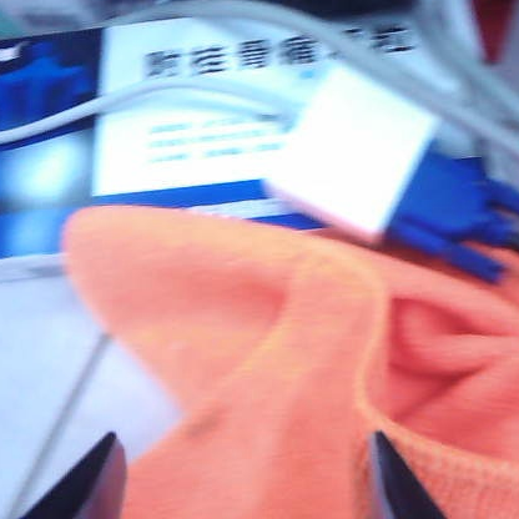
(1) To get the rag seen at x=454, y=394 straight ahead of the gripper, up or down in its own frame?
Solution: down
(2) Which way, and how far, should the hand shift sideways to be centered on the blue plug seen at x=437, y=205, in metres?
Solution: right 0.048
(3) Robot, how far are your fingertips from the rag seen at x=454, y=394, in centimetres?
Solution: 8.6
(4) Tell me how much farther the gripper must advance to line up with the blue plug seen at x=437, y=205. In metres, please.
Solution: 0.084
